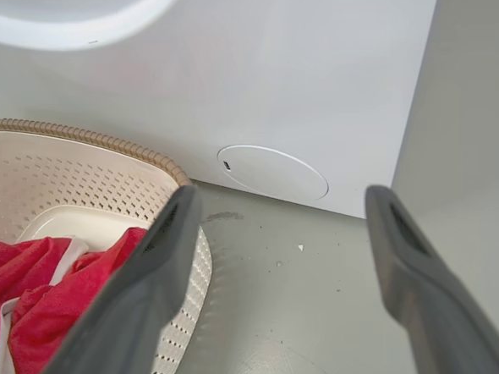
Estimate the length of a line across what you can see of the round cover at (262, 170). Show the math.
Physical size ≈ 11.9 cm
Edges: (216, 159), (328, 186)
Size in pixels = √((328 - 216)² + (186 - 159)²) = 115 px
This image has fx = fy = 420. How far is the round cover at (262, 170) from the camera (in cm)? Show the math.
Distance from the camera = focal length · physical size / size in pixels = 420 · 11.9 / 115 = 43.5 cm
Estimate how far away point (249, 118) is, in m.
0.347
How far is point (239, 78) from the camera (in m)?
0.306
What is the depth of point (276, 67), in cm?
28.4
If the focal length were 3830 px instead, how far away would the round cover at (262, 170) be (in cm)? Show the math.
Distance from the camera = focal length · physical size / size in pixels = 3830 · 11.9 / 115 = 396.3 cm
